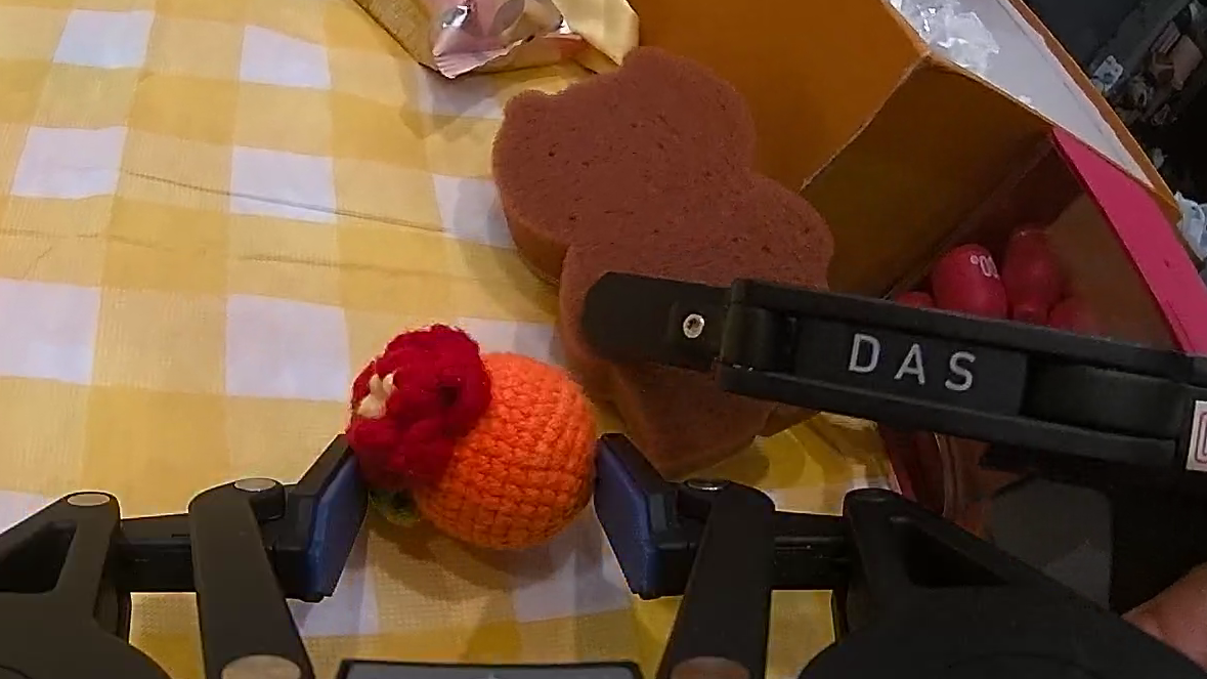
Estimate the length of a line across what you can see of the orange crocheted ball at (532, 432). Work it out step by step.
True size ≈ 3.4 cm
Opposite edges: (474, 544), (564, 373)
Apparent size = √((564 − 474)² + (544 − 373)²) = 193 px
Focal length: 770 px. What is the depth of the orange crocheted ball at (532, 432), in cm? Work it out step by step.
Distance from the camera = focal length × true size ÷ apparent size = 770 × 3.4 ÷ 193 = 13.6 cm
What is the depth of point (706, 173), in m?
0.20
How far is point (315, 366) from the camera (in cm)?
17.6
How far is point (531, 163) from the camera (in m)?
0.21
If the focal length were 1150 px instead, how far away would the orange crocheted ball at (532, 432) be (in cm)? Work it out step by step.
Distance from the camera = focal length × true size ÷ apparent size = 1150 × 3.4 ÷ 193 = 20.3 cm
